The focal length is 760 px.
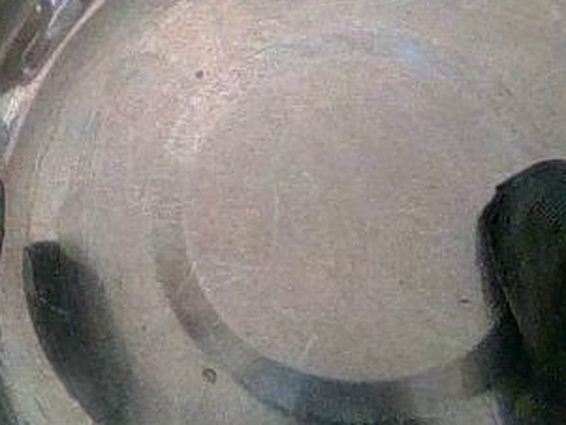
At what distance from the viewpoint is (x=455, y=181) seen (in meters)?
0.114

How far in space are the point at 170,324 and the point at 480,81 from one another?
0.060m

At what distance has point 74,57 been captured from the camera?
0.387 feet

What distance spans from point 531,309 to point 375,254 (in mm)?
23

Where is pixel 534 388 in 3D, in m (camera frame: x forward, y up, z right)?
(0.106, -0.023, 0.032)

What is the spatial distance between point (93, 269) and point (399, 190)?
4.6 centimetres

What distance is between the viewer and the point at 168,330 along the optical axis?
108mm

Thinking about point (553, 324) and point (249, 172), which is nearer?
point (553, 324)

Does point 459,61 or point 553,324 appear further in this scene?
point 459,61

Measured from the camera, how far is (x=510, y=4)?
0.125m

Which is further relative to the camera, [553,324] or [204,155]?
[204,155]

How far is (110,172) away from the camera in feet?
0.375

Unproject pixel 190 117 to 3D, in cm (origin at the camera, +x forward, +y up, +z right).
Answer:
(11.8, 1.5, -1.5)

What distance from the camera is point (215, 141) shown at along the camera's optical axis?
0.381 ft

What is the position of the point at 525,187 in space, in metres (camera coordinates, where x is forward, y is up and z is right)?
(0.096, 0.003, 0.029)

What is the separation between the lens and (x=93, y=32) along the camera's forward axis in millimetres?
120

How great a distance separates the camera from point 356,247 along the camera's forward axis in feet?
0.362

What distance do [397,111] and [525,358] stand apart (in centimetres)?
3.9

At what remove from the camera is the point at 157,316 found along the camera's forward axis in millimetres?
108

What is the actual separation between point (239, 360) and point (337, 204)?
2.6cm
